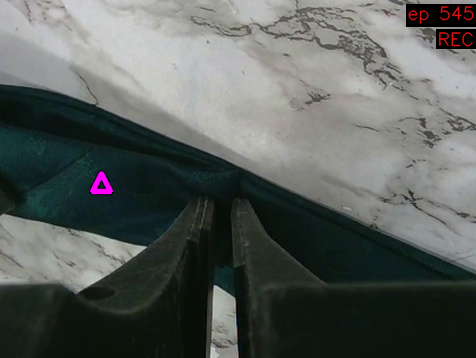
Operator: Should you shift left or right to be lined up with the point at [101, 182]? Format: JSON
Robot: {"estimate": "left"}
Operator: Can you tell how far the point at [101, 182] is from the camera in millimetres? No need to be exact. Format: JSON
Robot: {"estimate_mm": 145}
